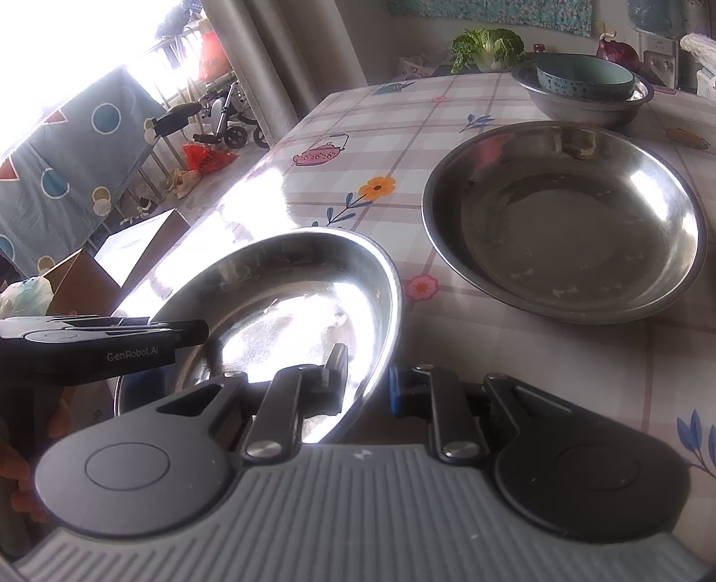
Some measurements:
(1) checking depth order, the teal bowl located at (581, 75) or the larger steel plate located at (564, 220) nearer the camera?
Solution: Of the teal bowl located at (581, 75) and the larger steel plate located at (564, 220), the lower depth value goes to the larger steel plate.
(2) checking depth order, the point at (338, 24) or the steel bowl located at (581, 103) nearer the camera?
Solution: Of the point at (338, 24) and the steel bowl located at (581, 103), the lower depth value goes to the steel bowl located at (581, 103).
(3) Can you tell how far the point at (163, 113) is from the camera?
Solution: Seen from the camera, the point at (163, 113) lies at a depth of 185.3 cm.
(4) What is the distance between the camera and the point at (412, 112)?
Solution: Looking through the camera, the point at (412, 112) is about 39.8 cm away.
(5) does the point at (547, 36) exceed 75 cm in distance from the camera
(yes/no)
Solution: Yes.
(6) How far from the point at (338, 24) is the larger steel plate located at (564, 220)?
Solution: The straight-line distance between the larger steel plate located at (564, 220) and the point at (338, 24) is 165.8 cm.
